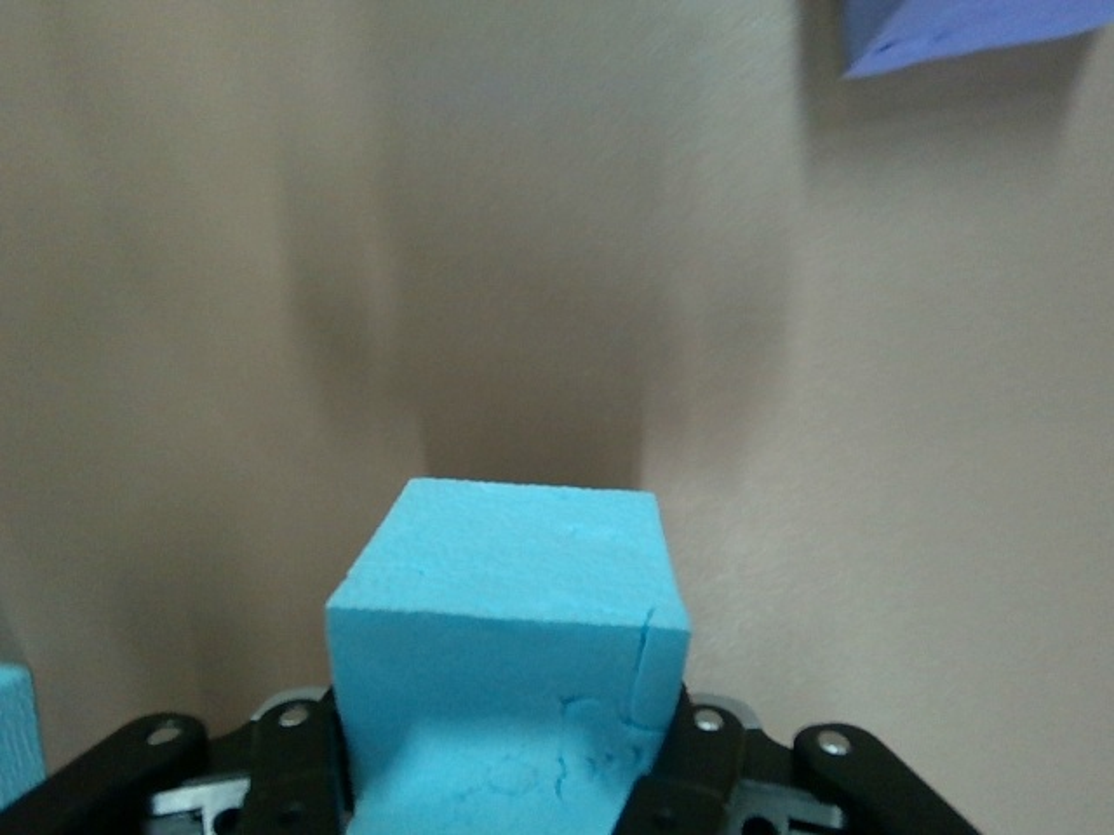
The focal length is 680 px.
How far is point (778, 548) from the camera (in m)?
0.203
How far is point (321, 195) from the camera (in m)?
0.202
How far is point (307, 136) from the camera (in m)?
0.199
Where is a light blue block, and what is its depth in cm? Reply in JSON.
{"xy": [509, 621], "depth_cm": 10.8}
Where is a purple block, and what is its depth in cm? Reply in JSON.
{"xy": [892, 35], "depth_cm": 14.4}
